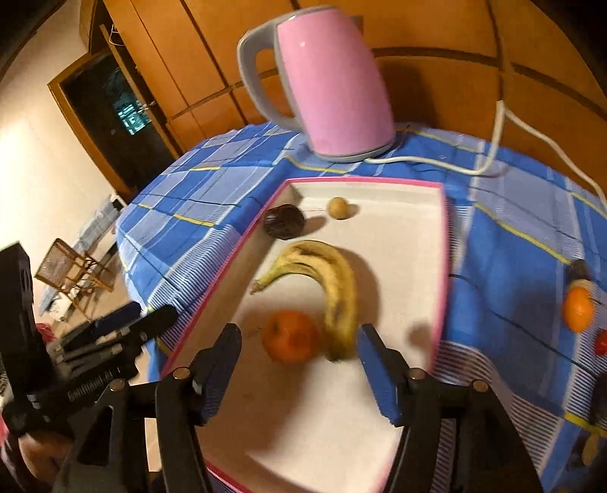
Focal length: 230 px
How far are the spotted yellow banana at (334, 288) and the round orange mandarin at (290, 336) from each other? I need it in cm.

about 4.7 cm

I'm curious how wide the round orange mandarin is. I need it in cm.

about 4.3 cm

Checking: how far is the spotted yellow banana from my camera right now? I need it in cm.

about 16.8 cm

